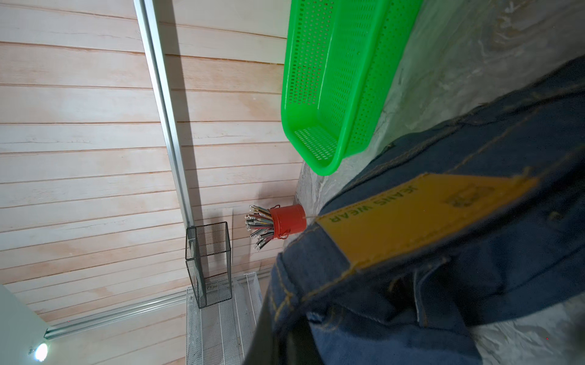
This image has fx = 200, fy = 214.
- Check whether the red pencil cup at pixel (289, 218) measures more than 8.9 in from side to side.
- no
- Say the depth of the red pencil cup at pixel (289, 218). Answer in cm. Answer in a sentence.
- The range from the camera to the red pencil cup at pixel (289, 218) is 66.1 cm.
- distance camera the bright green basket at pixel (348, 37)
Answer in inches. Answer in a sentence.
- From the viewpoint of this photo, the bright green basket at pixel (348, 37) is 15.8 in away.
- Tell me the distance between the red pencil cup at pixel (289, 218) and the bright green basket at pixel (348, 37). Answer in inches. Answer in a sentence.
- The real-world distance between the red pencil cup at pixel (289, 218) and the bright green basket at pixel (348, 37) is approximately 18.6 in.
